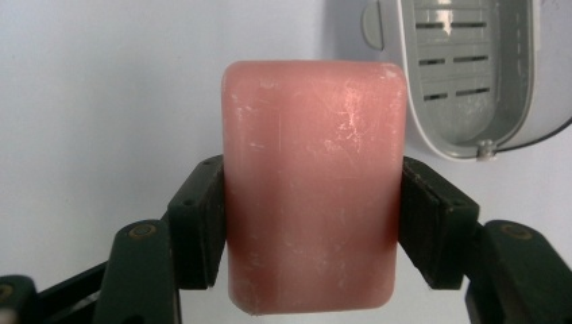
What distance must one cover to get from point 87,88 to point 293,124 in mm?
136

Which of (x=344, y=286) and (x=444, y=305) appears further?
(x=444, y=305)

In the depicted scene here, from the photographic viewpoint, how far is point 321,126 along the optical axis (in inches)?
3.11

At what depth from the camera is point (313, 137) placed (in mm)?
79

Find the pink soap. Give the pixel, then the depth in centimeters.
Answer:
(313,185), 8.2 centimeters

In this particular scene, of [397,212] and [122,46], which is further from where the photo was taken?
[122,46]

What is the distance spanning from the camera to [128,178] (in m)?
0.16

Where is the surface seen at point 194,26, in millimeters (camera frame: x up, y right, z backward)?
(74, -49, -159)

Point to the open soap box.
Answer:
[466, 74]

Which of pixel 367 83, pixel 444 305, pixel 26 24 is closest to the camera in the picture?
pixel 367 83

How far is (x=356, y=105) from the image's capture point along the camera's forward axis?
0.08m

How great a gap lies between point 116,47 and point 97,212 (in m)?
0.09

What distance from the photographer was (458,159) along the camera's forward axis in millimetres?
130

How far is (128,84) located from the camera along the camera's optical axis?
158mm

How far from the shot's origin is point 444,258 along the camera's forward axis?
7.2cm

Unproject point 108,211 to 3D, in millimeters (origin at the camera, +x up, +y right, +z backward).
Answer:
(-28, -99, -163)

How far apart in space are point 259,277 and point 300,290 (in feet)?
0.04

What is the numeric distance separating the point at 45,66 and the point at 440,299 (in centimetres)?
27.1

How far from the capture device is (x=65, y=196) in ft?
0.52
